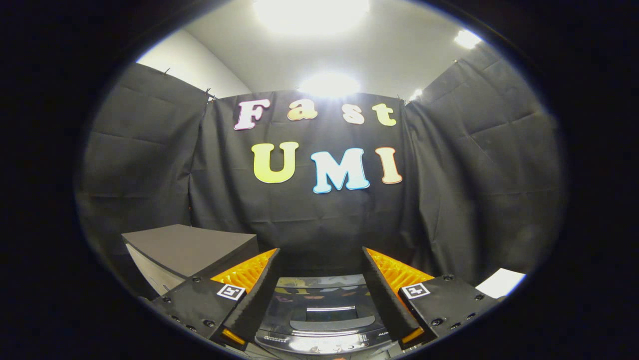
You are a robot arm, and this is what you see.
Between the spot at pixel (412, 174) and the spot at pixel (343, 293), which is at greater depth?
spot at pixel (412, 174)
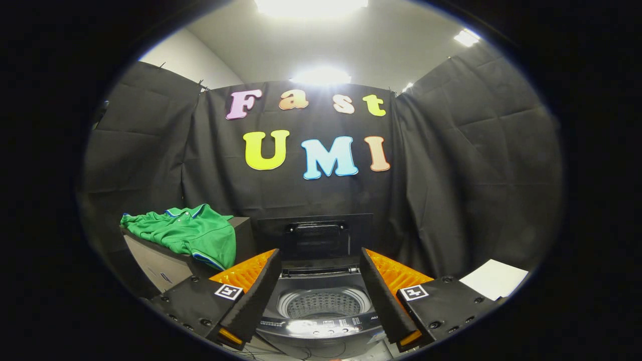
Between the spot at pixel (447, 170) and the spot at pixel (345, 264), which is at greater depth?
spot at pixel (447, 170)
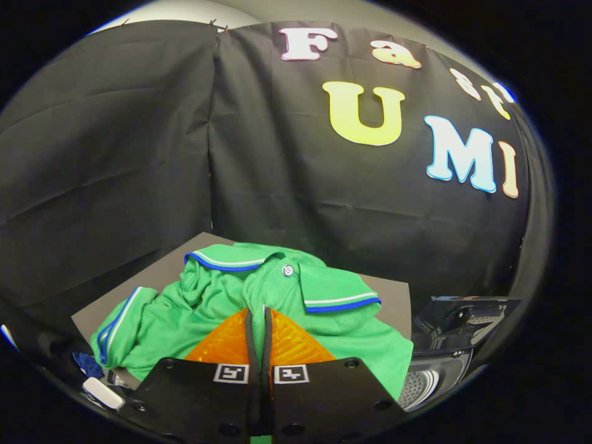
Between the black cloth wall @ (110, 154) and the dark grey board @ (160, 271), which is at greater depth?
black cloth wall
